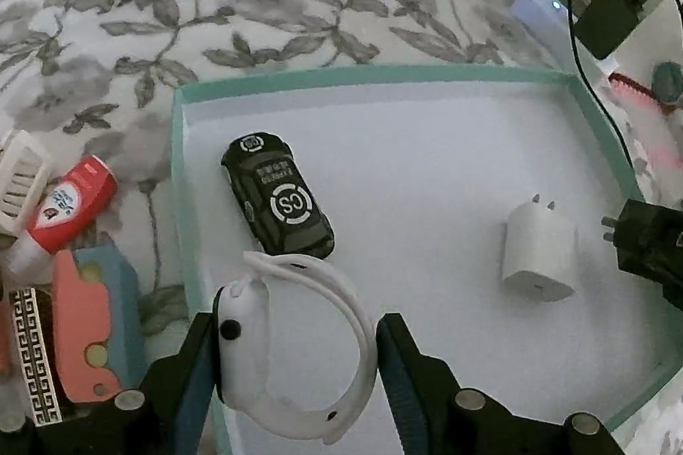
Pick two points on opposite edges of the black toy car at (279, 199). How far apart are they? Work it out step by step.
Real size ≈ 3.3 cm
Opposite edges: (244, 218), (306, 185)
Size in the image = sqrt((306 - 244)^2 + (218 - 185)^2) = 70 px
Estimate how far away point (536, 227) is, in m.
0.19
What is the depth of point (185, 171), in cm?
20.6
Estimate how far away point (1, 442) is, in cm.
5.5
